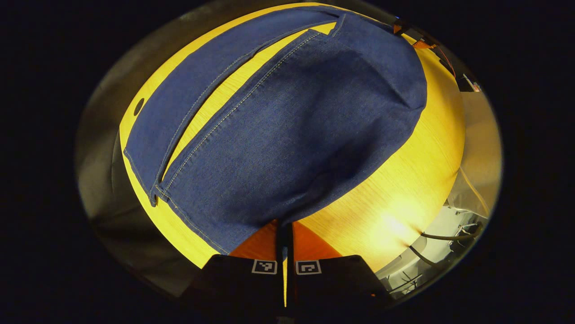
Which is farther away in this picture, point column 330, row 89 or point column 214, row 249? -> point column 214, row 249
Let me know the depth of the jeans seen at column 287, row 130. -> 13.0 cm
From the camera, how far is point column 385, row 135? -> 11.5 cm
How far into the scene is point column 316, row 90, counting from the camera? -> 12.3 cm
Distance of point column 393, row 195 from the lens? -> 12.1 cm
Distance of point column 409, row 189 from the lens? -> 11.8 cm
